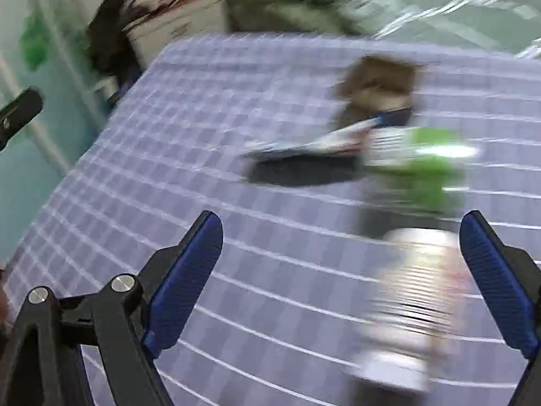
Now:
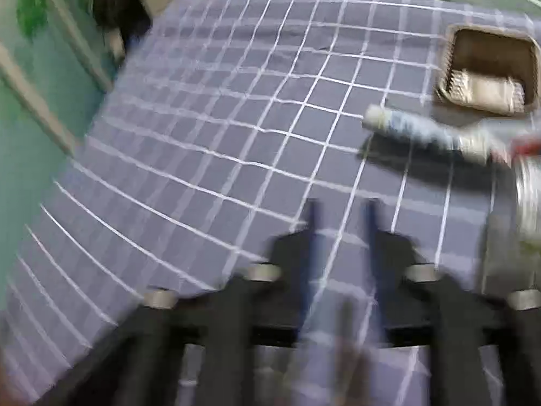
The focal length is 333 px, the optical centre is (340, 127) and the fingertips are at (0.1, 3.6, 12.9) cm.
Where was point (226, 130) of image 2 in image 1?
[195, 138]
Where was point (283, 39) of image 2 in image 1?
[249, 73]
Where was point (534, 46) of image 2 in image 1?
[420, 65]
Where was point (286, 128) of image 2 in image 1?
[242, 136]
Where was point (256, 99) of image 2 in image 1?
[221, 115]
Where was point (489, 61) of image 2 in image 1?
[388, 79]
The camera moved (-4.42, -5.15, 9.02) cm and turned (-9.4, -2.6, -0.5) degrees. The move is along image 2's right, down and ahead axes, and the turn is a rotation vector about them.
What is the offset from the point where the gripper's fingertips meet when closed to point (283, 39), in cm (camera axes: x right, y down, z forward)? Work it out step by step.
In image 1: (249, 73)
Lens distortion: small
With the camera's turn undone = (249, 73) rotated by (9.4, 2.6, 0.5) degrees = (262, 15)
Shift in y = 15 - 39 = -24 px
Pixels from centre = 15 - 127 = -112 px
Depth = (focal length × move down - pixels from centre × move ahead) / shift = (333 × (-5.15) - (-112) × 9.02) / (-24) = (-1714.95 - (-1010.24)) / (-24) = -704.71 / (-24) = 29.4 cm
Right of the camera ≈ -5.2 cm
Down from the camera ≈ -8.1 cm
From the fingertips = (right, down, depth) - fingertips = (-5.2, -8.1, 29.4) - (0.1, 3.6, 12.9) = (-5.3, -11.7, 16.5) cm
Between the fingers? no
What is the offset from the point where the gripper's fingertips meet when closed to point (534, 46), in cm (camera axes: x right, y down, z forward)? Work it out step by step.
In image 1: (420, 65)
Lens distortion: too large to triangulate
Estimated depth ≈ 19.8 cm
Right of the camera ≈ 13.5 cm
Down from the camera ≈ -5.7 cm
From the fingertips = (right, down, depth) - fingertips = (13.5, -5.7, 19.8) - (0.1, 3.6, 12.9) = (13.4, -9.3, 6.9) cm
Between the fingers? no
